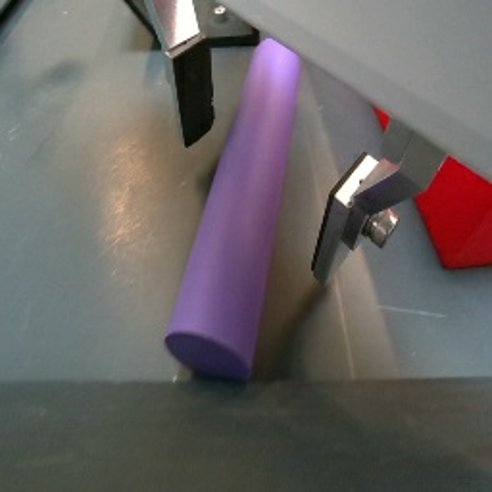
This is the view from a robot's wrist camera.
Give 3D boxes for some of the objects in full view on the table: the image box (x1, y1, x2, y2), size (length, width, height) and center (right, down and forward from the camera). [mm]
- purple cylinder: [165, 40, 300, 381]; [141, 31, 33]; [3, -23, 148] mm

